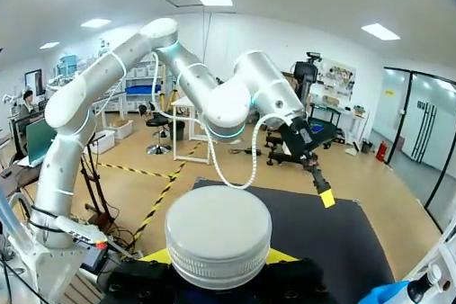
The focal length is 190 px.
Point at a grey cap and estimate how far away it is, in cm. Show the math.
Pixel: (218, 226)
Edges: (165, 237), (270, 237)
Span in pixels = 270 - 165 = 105 px
True span: about 4.2 cm
Distance from the camera = focal length * true span / span in pixels = 190 * 4.2 / 105 = 7.6 cm
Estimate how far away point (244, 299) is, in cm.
8.1
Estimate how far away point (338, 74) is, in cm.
333.3
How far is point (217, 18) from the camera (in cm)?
305.1
